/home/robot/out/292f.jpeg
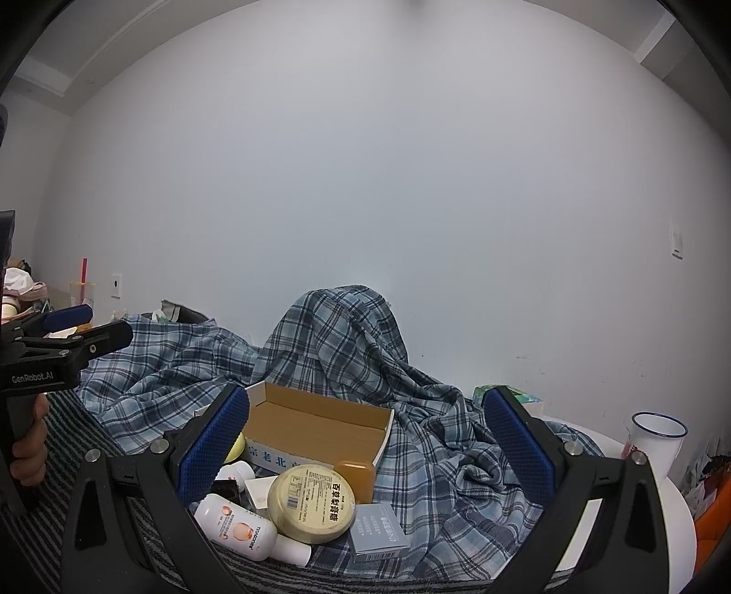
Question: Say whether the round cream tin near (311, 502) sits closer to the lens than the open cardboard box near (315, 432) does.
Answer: Yes

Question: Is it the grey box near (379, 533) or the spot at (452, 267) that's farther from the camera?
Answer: spot at (452, 267)

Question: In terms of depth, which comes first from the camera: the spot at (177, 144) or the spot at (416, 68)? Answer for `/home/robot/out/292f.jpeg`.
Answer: spot at (416, 68)

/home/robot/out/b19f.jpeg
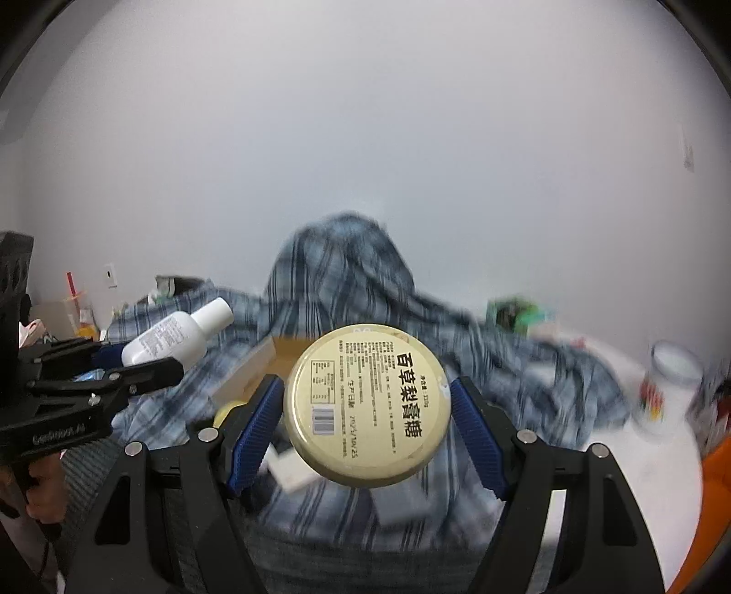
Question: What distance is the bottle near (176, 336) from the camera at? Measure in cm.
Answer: 15.3

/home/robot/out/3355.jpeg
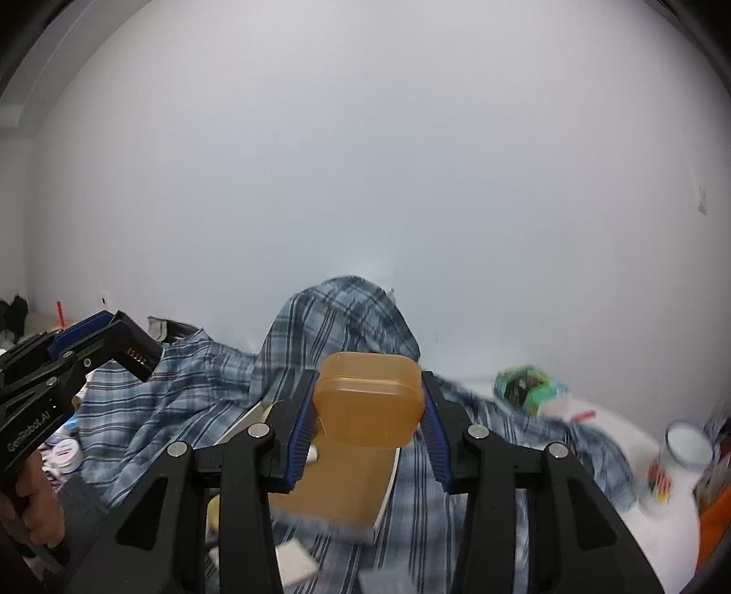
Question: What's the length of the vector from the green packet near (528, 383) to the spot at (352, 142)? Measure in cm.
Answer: 56.7

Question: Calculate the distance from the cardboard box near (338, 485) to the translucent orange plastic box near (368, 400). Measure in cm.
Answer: 29.7

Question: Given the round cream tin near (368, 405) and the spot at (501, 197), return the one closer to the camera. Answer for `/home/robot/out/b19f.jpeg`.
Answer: round cream tin near (368, 405)

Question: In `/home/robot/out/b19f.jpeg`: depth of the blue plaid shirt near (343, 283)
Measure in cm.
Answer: 47.7

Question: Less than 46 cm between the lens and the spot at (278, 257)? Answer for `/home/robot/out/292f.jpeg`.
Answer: No

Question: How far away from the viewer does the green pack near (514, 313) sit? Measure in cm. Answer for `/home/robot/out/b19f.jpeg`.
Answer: 48.2

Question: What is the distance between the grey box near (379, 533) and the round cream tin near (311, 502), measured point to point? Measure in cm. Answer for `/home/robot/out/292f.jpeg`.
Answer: 6.7

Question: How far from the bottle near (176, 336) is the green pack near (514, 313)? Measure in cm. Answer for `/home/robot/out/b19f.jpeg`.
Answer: 52.5

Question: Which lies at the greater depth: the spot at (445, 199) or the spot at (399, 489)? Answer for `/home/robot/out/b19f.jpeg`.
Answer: spot at (445, 199)

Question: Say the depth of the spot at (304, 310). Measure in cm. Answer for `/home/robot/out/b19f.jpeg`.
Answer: 50.4

